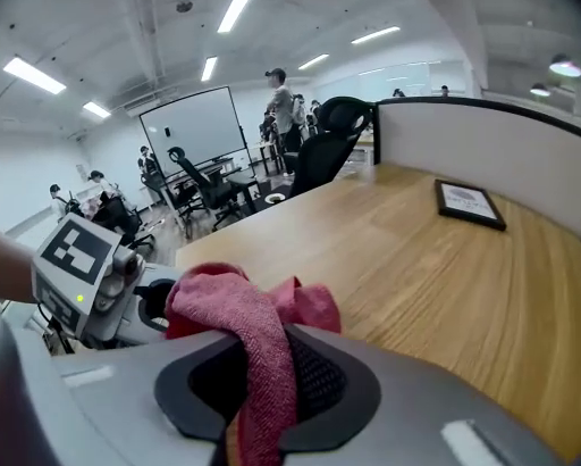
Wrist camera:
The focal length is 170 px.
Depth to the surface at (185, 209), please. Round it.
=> approx. 2.8 metres
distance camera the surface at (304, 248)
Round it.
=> approx. 0.3 metres
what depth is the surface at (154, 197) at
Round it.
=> approx. 4.0 metres
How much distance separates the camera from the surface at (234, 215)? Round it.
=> approx. 2.3 metres
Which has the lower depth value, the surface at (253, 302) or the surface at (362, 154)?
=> the surface at (253, 302)
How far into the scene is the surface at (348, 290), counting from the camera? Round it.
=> approx. 0.2 metres
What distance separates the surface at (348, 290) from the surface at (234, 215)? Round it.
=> approx. 2.3 metres
